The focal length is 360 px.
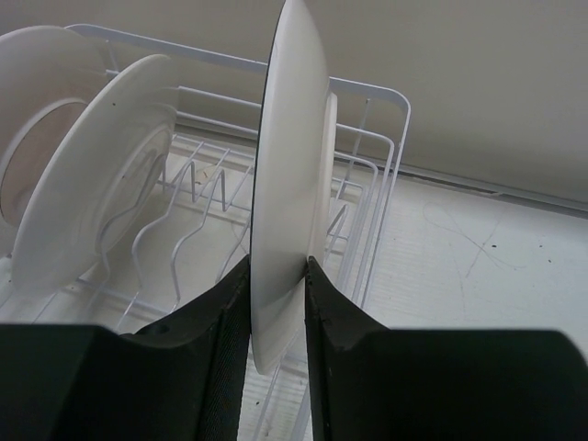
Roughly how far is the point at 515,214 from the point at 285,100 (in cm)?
32.8

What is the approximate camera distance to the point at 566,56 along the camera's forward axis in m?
0.275

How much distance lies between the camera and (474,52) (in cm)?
29.0

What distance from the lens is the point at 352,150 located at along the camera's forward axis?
15.50 inches

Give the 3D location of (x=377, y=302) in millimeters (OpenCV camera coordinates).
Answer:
(69, 64, 299)

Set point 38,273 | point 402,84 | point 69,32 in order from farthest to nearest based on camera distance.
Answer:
point 402,84
point 69,32
point 38,273

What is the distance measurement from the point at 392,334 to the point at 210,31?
36.9cm

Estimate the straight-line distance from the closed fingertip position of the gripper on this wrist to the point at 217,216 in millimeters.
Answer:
206

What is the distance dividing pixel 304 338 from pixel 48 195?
196 mm

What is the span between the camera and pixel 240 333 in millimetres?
106

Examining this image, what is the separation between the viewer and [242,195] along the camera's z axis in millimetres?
358

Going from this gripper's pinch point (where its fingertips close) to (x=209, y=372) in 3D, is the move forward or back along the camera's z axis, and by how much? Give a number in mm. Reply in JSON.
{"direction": "back", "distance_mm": 81}

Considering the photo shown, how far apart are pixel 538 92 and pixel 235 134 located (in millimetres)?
291

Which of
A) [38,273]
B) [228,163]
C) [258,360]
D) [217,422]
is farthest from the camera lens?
[228,163]

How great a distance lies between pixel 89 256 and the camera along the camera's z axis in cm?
22.6

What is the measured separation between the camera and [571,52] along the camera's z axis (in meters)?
0.272

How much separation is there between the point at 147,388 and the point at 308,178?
10.1 centimetres

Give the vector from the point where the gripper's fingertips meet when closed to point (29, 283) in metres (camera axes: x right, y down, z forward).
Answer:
(-0.137, 0.015, 0.044)

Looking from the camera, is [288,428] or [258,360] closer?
[258,360]

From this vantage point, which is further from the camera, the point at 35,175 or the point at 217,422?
the point at 35,175

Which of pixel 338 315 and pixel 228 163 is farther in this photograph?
pixel 228 163

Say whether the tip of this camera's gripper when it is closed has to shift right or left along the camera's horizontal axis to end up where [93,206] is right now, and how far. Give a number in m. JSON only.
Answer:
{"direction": "left", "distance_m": 0.106}

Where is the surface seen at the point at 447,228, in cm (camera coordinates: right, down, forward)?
(14.7, 0.2, 34.3)

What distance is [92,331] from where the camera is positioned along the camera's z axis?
0.115 feet

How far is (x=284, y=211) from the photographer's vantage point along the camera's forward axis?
123mm

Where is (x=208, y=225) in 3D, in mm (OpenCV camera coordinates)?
(-81, 0, 336)
